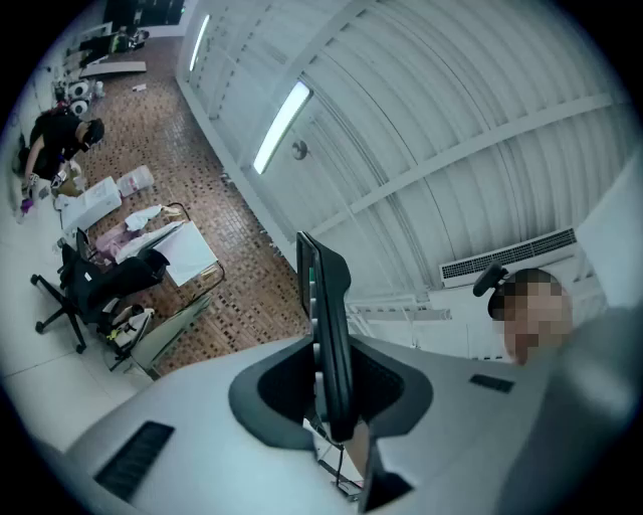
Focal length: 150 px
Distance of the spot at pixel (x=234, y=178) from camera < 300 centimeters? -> yes
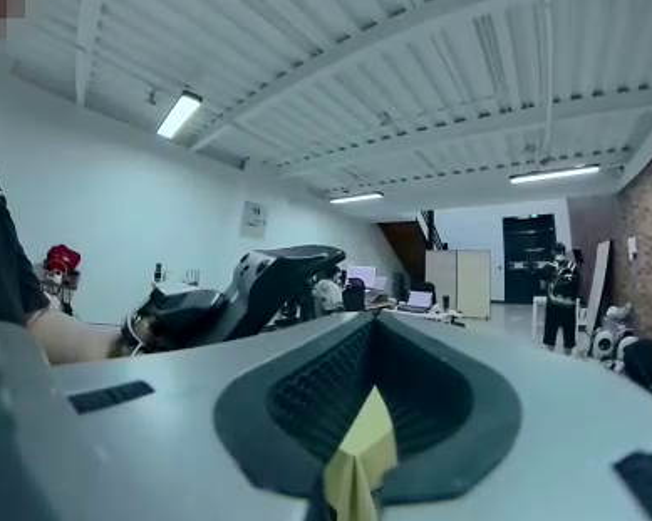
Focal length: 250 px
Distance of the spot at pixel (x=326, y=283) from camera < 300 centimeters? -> no
